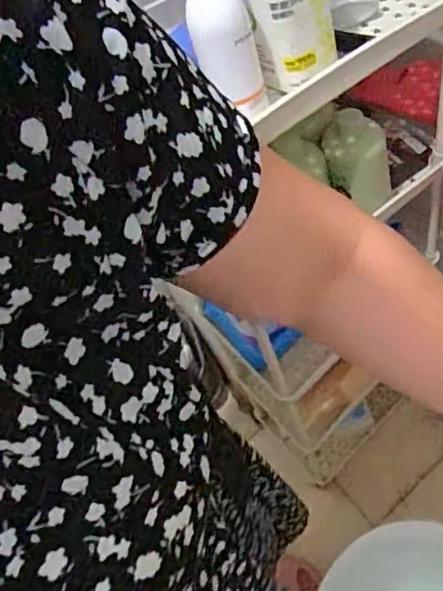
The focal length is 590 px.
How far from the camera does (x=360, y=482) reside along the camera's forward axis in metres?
1.238

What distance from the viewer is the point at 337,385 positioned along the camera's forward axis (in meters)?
1.008

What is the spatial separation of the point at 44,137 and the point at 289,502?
66.7 cm

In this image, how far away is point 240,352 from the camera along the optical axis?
0.839 meters

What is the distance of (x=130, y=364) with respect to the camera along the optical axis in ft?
0.861

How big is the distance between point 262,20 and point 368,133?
0.199 m

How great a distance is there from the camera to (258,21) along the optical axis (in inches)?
17.26

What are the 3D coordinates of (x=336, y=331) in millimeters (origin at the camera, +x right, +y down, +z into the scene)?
(74, 21, 373)

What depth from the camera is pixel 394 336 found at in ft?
1.179

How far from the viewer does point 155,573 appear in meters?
0.267

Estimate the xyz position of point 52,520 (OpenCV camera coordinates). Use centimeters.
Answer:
(-5.5, 7.5, 23.6)

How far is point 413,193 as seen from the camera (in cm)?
70.6

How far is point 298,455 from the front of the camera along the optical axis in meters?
1.220

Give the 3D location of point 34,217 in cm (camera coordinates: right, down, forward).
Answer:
(-5.9, -2.7, 20.4)
